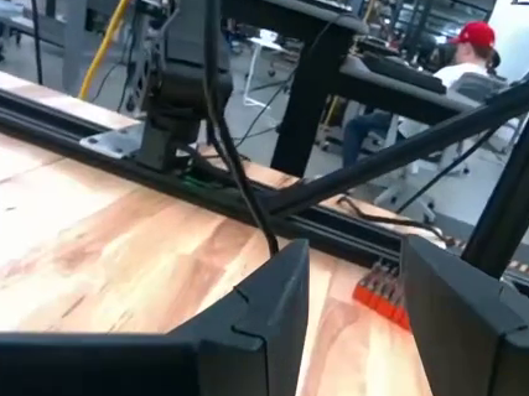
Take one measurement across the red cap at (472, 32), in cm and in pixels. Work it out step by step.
Real span ≈ 17.4 cm
Endpoints: (461, 31), (494, 35)
Apparent span = √((494 − 461)² + (35 − 31)²) = 33 px
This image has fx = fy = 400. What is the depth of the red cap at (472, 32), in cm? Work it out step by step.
Distance = focal length × real span / apparent span = 400 × 17.4 / 33 = 210.9 cm
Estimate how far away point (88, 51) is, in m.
2.502
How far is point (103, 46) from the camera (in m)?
0.871
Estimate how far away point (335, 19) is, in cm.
74.4
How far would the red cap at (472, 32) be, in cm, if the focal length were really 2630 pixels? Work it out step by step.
Distance = focal length × real span / apparent span = 2630 × 17.4 / 33 = 1386.7 cm
